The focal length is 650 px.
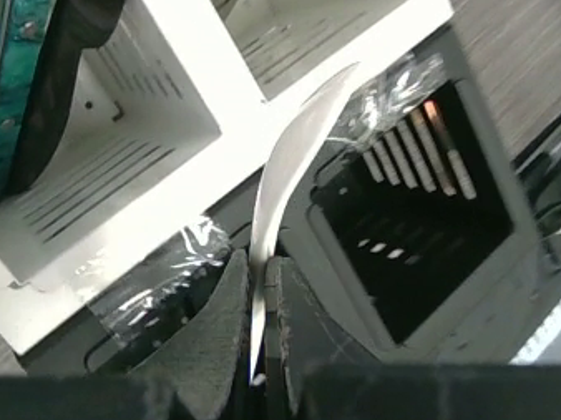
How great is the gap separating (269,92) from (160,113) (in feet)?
0.163

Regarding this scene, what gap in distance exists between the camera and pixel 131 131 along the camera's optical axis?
0.262 metres

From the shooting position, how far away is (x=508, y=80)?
443 millimetres

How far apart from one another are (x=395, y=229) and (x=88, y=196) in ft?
0.531

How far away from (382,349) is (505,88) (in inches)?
10.41

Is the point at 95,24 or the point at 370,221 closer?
the point at 95,24

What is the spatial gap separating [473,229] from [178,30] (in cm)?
16.5

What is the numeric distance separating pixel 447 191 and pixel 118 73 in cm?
15.3

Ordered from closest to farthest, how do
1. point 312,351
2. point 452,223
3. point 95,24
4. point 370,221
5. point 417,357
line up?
point 312,351 → point 95,24 → point 417,357 → point 452,223 → point 370,221

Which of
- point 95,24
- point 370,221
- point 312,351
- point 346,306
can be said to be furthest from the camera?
point 370,221

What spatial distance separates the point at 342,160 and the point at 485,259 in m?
0.087

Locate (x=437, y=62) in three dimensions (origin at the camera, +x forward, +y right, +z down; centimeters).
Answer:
(23.9, 5.8, -5.5)

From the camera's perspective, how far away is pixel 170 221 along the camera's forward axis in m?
0.197

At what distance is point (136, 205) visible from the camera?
19.0 cm

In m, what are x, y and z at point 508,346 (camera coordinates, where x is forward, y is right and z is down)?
(0.484, 0.168, 0.100)

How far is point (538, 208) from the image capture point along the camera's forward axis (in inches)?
18.47

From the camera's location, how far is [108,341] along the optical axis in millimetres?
193

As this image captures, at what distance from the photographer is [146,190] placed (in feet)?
0.633

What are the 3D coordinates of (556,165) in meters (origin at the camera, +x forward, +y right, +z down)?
(0.475, 0.202, -0.033)

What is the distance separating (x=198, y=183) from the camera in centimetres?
19.9

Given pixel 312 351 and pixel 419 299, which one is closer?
pixel 312 351

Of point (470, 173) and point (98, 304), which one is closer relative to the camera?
point (98, 304)

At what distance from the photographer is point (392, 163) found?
31.8cm
